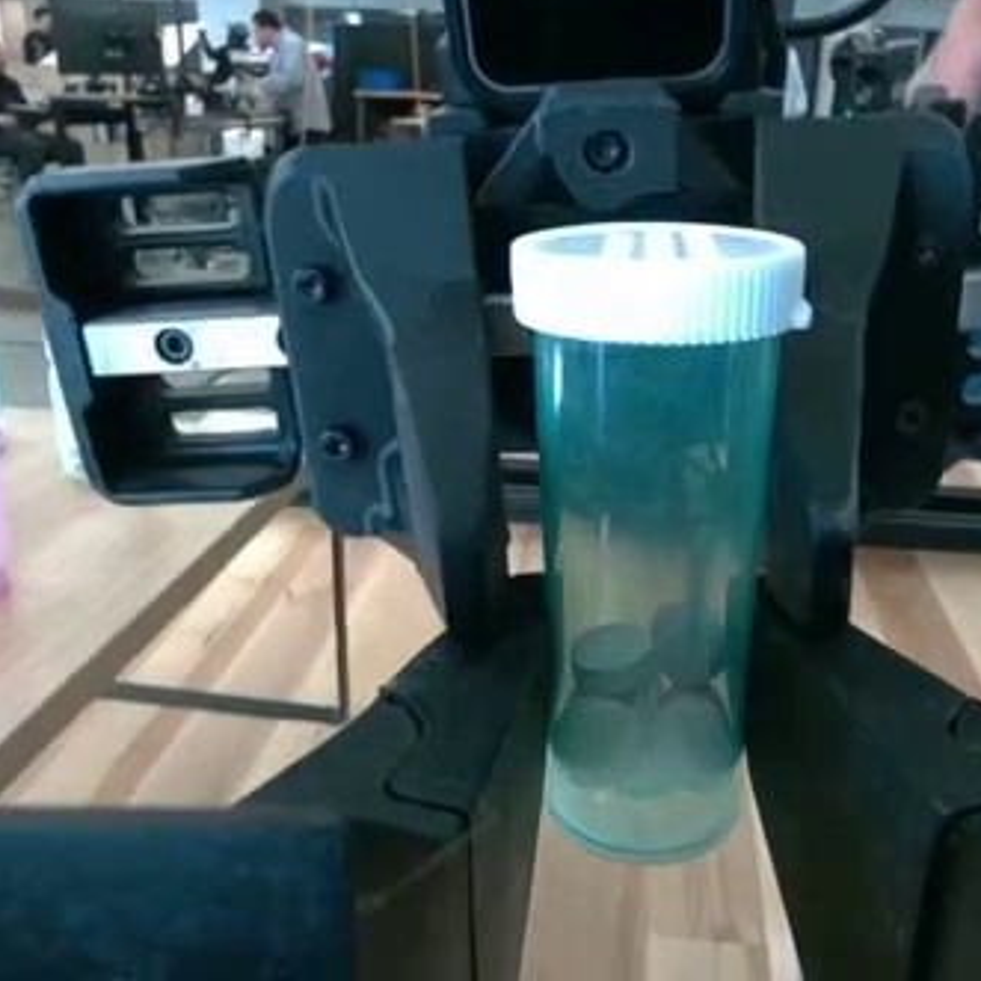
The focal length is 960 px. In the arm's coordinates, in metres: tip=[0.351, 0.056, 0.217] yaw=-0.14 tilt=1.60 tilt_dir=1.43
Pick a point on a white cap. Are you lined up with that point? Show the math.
White cap: at (617, 283)
Spot straight below the gripper: below the image
Error right in the image ≈ -0.008 m
Error up in the image ≈ -0.016 m, after correcting for the viewing angle (in raw pixels, the point is above the landing spot)
Image right, in the arm's axes = (cos(yaw), sin(yaw)) = (cos(-0.14), sin(-0.14)) = (0.990, -0.140)
Image up, in the arm's axes = (-sin(yaw), cos(yaw)) = (0.140, 0.990)
Move = error right × image right + error up × image up = -0.008 × (0.990, -0.140) + (-0.016) × (0.140, 0.990) = (-0.010, -0.015) m
New position = tip + move = (0.351, 0.056) + (-0.010, -0.015) = (0.341, 0.041) m
Distance to move = √((-0.010)² + (-0.015)²) = 0.018 m
Lined up (within 0.02 m)? 0.018 < 0.02, so yes
